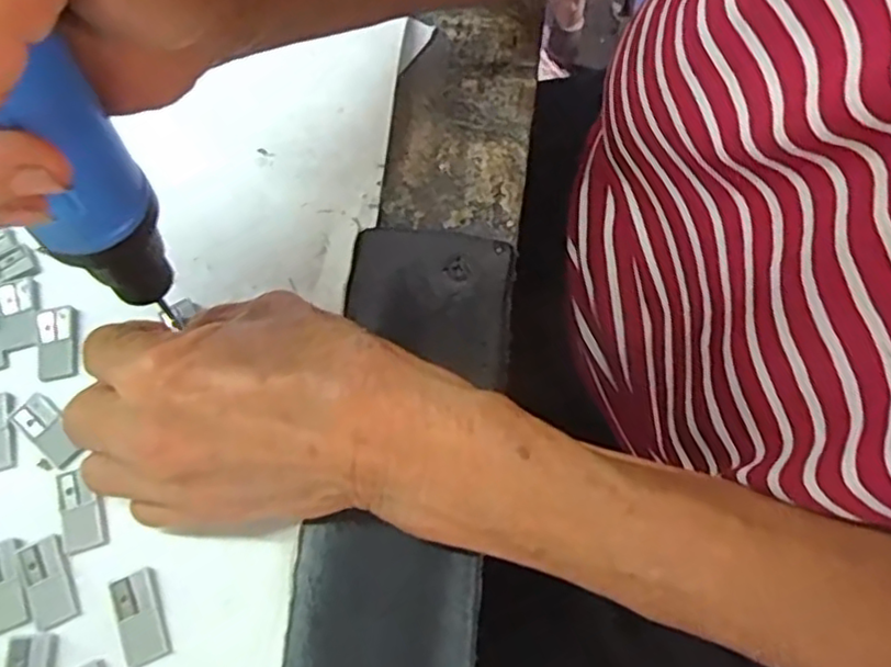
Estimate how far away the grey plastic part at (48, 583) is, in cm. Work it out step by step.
Opposite edges: (36, 542), (59, 625)
True size ≈ 2.8 cm
Apparent size = sqrt((59 - 36)^2 + (625 - 542)^2) = 86 px
Focal length ≈ 710 px
Distance = focal length * true size / apparent size = 710 * 2.8 / 86 = 23.1 cm
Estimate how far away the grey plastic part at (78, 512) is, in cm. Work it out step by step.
Opposite edges: (75, 470), (85, 551)
True size ≈ 2.8 cm
Apparent size = sqrt((85 - 75)^2 + (551 - 470)^2) = 82 px
Distance = focal length * true size / apparent size = 710 * 2.8 / 82 = 24.2 cm
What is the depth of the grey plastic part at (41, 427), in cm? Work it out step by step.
Opposite edges: (24, 403), (75, 458)
True size ≈ 2.7 cm
Apparent size = sqrt((75 - 24)^2 + (458 - 403)^2) = 75 px
Distance = focal length * true size / apparent size = 710 * 2.7 / 75 = 25.6 cm
